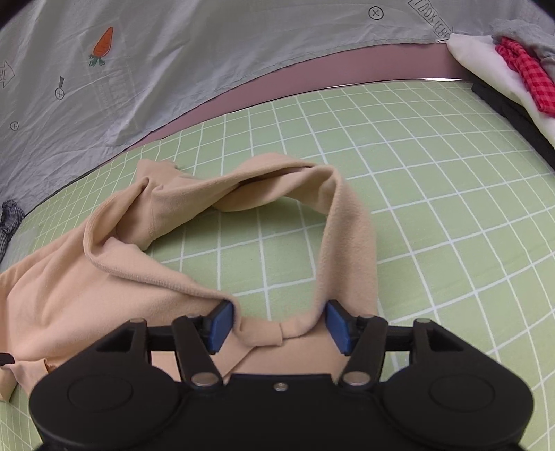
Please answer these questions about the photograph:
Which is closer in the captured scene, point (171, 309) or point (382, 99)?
point (171, 309)

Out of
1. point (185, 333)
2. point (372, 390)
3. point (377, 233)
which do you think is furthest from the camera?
point (377, 233)

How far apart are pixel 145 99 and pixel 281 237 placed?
0.345 m

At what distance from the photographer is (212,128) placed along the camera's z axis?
358 mm

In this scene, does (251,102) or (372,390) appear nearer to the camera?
(372,390)

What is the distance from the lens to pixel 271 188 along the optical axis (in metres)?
0.171

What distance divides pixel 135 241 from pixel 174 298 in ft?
0.375

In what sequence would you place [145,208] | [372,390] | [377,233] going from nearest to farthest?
[372,390] < [377,233] < [145,208]

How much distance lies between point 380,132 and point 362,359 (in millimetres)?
283

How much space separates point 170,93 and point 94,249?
0.301m

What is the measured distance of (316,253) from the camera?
0.199 metres

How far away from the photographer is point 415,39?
30.6 cm

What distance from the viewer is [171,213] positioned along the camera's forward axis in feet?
0.671

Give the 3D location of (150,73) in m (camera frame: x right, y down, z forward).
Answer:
(-0.212, -0.266, 0.307)

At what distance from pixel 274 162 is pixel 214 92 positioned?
0.288m

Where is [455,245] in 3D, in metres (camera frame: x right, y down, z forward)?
(0.140, 0.004, 0.175)

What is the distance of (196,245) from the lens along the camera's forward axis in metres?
0.230

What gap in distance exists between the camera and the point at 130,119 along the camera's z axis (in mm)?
353

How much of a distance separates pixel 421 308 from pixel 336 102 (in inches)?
12.07

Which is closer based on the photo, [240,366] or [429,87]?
[240,366]

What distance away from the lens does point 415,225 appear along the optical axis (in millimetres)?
194

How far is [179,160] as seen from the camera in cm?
32.7

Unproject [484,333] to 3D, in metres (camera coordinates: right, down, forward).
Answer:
(0.141, 0.065, 0.131)
